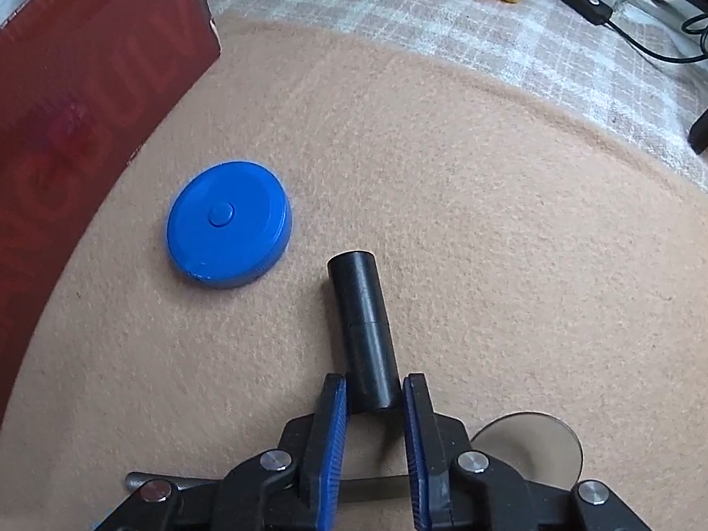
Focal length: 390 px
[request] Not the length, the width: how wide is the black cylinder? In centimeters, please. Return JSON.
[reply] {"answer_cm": 1.5}
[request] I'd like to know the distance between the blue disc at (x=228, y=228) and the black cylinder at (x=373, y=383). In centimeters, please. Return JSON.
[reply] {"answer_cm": 7.5}
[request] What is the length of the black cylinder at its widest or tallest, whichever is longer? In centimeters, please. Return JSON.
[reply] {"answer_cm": 5.3}
